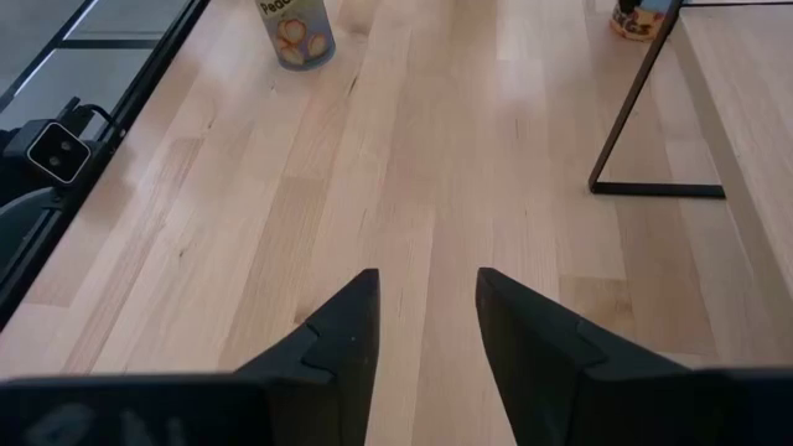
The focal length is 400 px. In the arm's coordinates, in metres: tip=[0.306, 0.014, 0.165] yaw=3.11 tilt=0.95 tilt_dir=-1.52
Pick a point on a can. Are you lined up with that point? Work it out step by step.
Can: at (290, 19)
Going straight down, the gripper lands at: (441, 404)
Error right in the image ≈ -0.128 m
Error up in the image ≈ 0.335 m
Image right, in the arm's axes = (cos(yaw), sin(yaw)) = (cos(3.11), sin(3.11)) = (-1.000, 0.032)
Image up, in the arm's axes = (-sin(yaw), cos(yaw)) = (-0.032, -1.000)
Move = error right × image right + error up × image up = -0.128 × (-1.000, 0.032) + 0.335 × (-0.032, -1.000) = (0.117, -0.339) m
Target = tip + move = (0.306, 0.014) + (0.117, -0.339) = (0.423, -0.325) m
Distance to move = √(0.117² + (-0.339)²) = 0.359 m
Lined up (within 0.02 m)? 0.359 ≥ 0.02, so no
